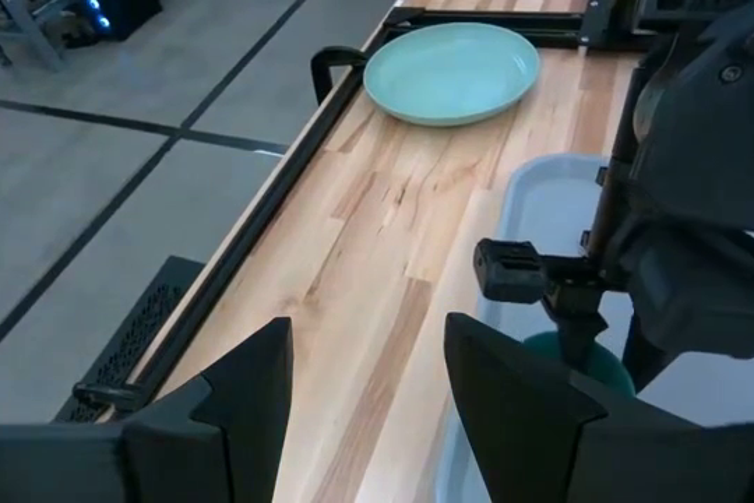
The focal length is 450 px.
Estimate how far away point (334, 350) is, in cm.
46.2
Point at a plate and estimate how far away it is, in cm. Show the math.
Pixel: (453, 71)
Opposite edges: (365, 74), (536, 74)
Span in pixels = 536 - 365 = 171 px
Real span ≈ 24.8 cm
Depth = focal length * real span / span in pixels = 450 * 24.8 / 171 = 65.3 cm
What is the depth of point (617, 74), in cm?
63.5
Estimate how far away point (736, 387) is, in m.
0.37
